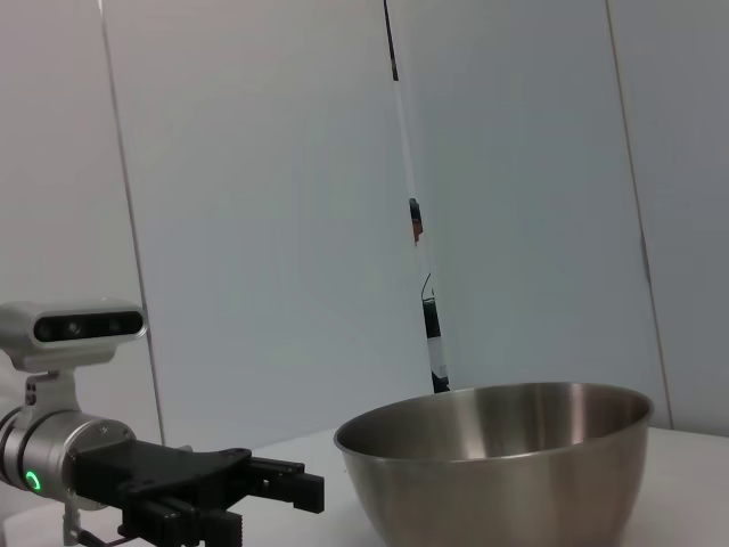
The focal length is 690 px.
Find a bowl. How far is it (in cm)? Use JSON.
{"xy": [525, 464], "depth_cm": 38.4}
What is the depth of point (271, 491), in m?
0.402
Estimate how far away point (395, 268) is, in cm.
103.5
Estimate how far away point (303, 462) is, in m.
0.807
